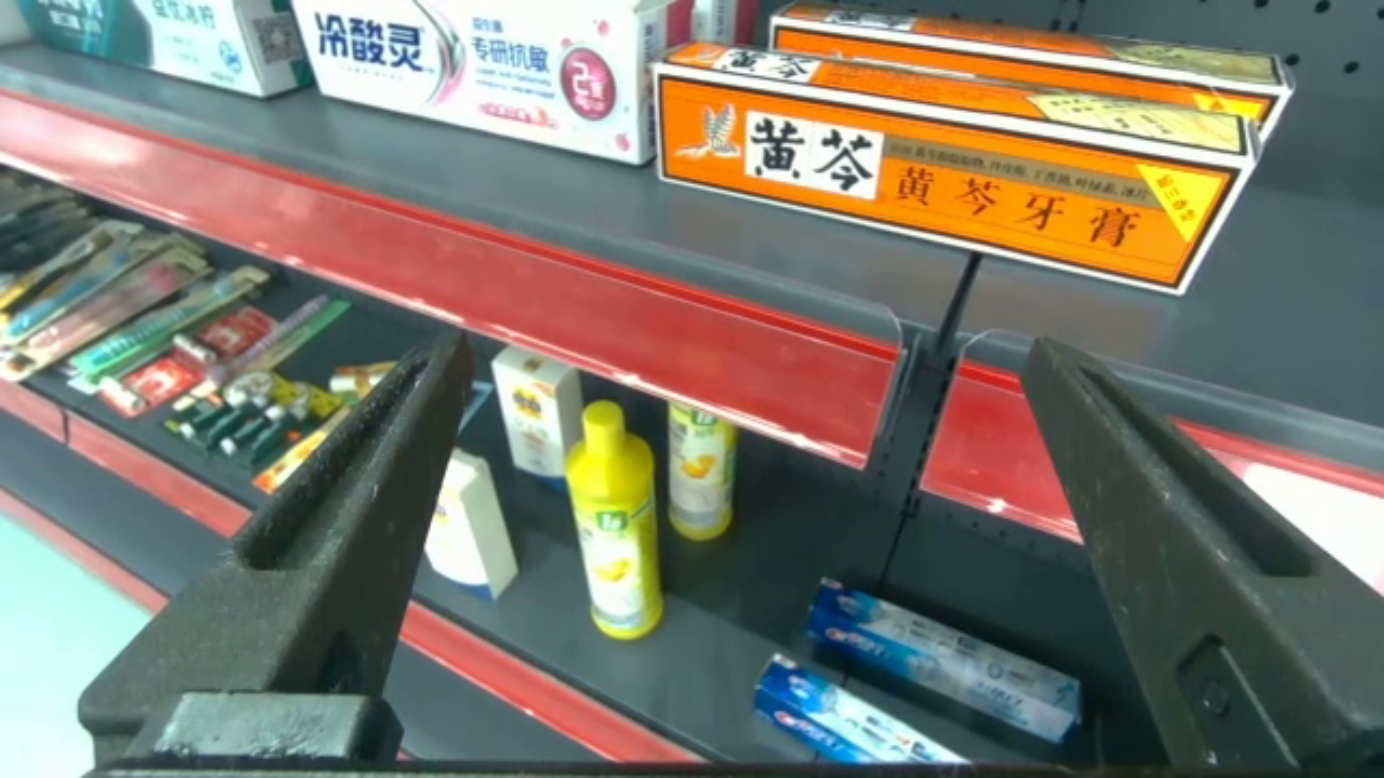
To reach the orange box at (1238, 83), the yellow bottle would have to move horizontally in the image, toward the right.
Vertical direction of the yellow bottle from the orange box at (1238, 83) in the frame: down
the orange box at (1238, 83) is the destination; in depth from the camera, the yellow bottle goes closer
